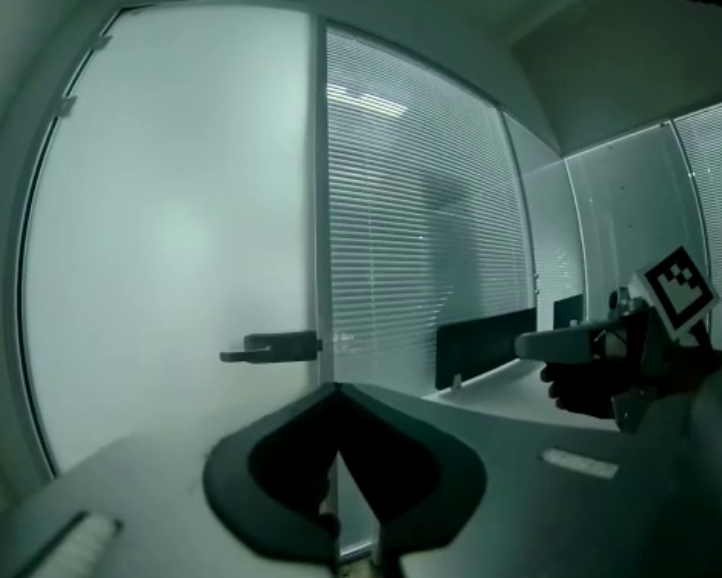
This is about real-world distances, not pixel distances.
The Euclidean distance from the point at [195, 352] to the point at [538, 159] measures 229.7 cm.
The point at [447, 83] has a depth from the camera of 99.6 cm.
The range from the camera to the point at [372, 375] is 72.2 cm.
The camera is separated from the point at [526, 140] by 133.9 cm.
